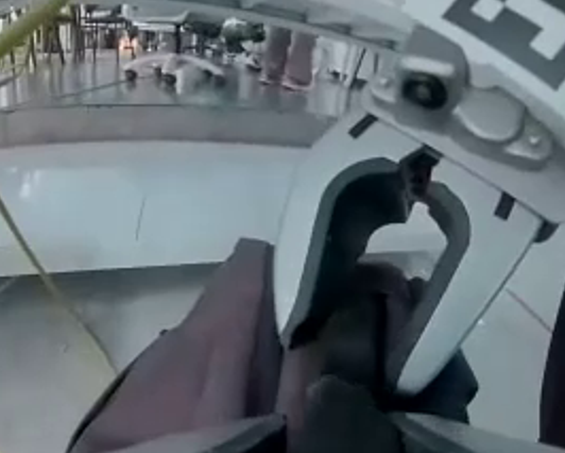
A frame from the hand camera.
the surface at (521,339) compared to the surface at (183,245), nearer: The surface at (183,245)
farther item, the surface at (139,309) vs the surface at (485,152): The surface at (139,309)
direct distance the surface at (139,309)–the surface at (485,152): 66.4 cm
